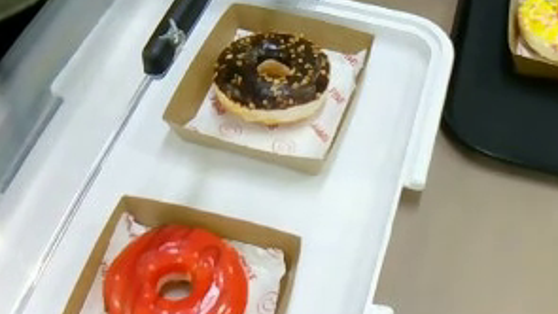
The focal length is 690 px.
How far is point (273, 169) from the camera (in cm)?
51.0
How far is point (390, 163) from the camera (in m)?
0.52
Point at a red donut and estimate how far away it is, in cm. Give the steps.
Position in the image: (165, 254)
Edges: (104, 291), (246, 291)
Apparent span = 246 - 104 = 142 px
Actual span: about 9.1 cm
Depth = focal length * actual span / apparent span = 690 * 9.1 / 142 = 44.2 cm
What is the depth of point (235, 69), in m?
0.54
